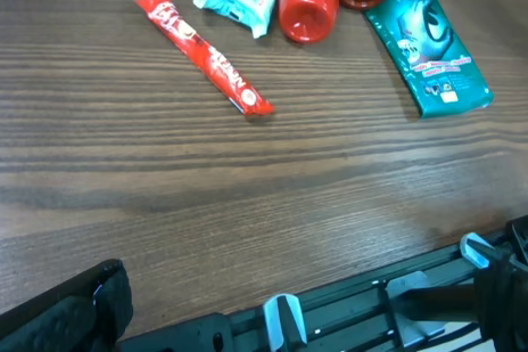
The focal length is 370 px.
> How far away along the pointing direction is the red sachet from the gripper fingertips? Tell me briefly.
That'd be 10.2 in.
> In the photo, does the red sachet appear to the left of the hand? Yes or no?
yes
